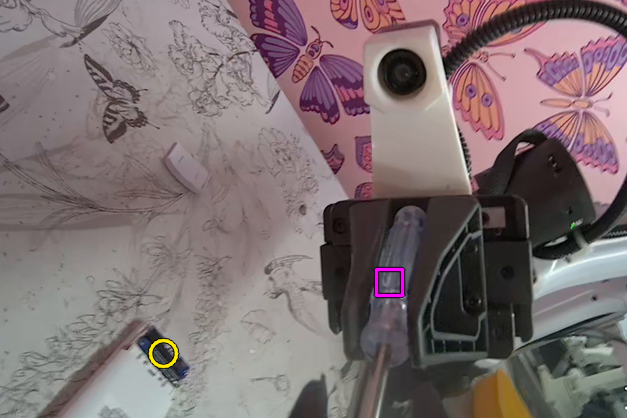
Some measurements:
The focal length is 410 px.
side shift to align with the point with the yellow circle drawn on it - Left 153 mm.
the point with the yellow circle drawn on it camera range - 315 mm.
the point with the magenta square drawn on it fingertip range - 48 mm.
